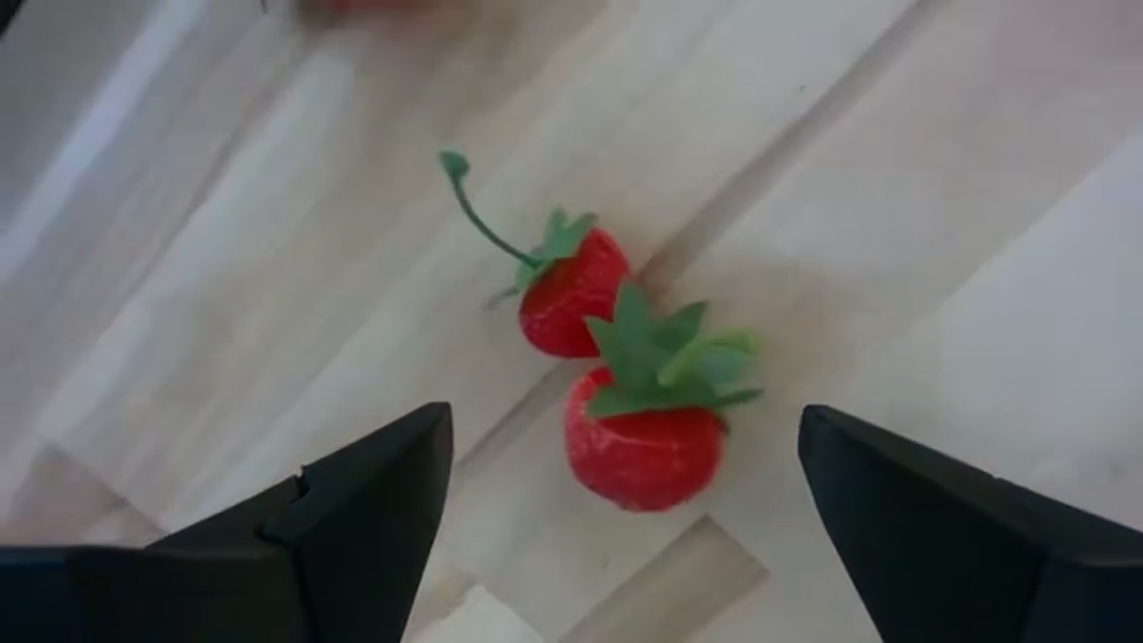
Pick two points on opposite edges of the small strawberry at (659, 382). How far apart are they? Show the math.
Physical span ≈ 4.7 cm
Endpoints: (597, 494), (705, 302)
Span in pixels = √((705 − 597)² + (494 − 302)²) = 220 px
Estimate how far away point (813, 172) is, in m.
0.12
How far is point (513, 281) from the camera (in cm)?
12.9
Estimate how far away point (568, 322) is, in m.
0.11
